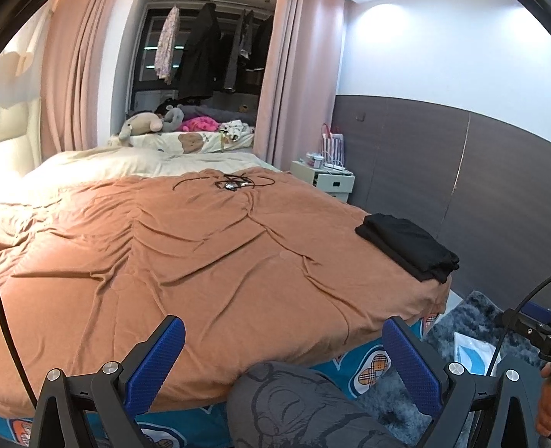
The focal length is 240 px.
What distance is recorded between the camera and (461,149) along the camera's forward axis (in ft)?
3.418

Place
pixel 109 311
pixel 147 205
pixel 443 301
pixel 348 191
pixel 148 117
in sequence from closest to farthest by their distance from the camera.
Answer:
pixel 109 311 → pixel 443 301 → pixel 147 205 → pixel 148 117 → pixel 348 191

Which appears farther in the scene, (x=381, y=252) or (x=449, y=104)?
(x=449, y=104)

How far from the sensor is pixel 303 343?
0.322 m

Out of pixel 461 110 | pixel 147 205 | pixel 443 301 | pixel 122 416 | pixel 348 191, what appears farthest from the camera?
pixel 348 191

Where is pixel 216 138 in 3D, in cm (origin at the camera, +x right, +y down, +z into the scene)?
(-47.4, -69.7, 178.2)

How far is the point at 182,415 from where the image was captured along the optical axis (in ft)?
0.867

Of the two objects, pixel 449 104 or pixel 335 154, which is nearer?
pixel 449 104

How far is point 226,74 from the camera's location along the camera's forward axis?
1767 millimetres

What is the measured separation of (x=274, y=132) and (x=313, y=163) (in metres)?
0.402

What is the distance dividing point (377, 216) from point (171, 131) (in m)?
1.667

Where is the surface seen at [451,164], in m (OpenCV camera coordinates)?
(1.069, -0.397, 1.115)

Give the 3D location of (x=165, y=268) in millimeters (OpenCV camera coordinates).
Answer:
(-218, 84, 425)

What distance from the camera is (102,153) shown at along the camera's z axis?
1107mm

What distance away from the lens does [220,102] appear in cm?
227.5

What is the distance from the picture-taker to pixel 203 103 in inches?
81.04

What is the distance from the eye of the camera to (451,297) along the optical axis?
3.552 ft

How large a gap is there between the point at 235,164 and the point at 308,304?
1.159 metres

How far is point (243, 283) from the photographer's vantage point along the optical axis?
0.418 m

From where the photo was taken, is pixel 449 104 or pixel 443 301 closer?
pixel 443 301

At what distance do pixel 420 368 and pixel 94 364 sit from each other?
37.6 centimetres

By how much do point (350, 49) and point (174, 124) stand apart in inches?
67.51

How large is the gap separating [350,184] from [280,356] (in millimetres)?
1777
